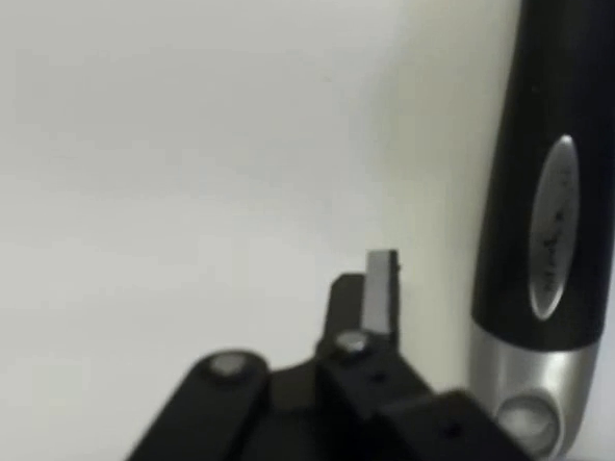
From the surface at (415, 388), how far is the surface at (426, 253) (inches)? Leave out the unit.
3.2

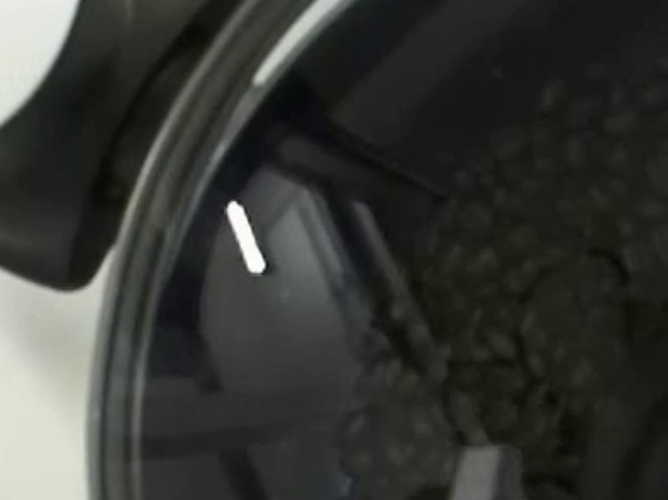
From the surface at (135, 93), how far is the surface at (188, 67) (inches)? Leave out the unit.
0.5

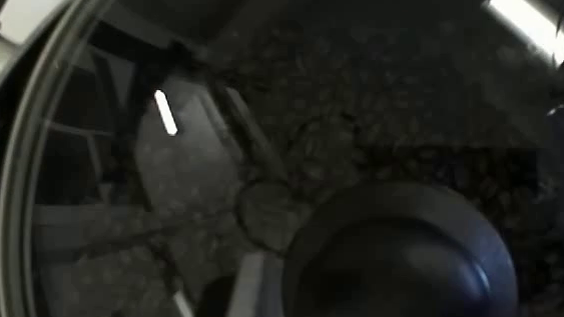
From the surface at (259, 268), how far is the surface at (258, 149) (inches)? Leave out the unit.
4.0

